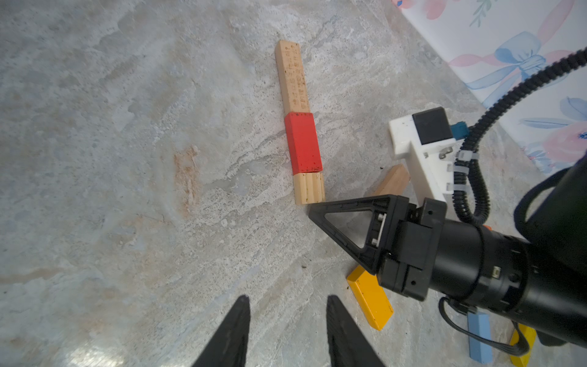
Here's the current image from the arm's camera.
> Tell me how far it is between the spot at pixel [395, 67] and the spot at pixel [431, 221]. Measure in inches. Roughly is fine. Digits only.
11
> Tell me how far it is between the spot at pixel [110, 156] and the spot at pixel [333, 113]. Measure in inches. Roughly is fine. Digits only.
9
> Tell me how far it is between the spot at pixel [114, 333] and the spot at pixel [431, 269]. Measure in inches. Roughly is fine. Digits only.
9
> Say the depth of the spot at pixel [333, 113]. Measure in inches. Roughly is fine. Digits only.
10
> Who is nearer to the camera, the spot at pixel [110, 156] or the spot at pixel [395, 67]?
spot at pixel [110, 156]
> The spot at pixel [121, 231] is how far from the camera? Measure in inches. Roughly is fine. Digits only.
6
